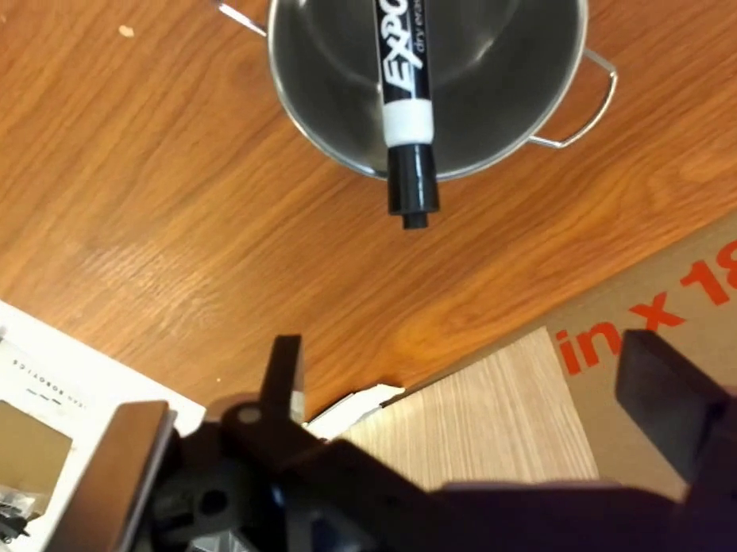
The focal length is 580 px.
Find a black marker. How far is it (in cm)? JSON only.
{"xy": [413, 199], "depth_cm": 17.5}
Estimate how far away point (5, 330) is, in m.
1.311
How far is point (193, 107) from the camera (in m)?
0.258
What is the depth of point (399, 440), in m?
0.381
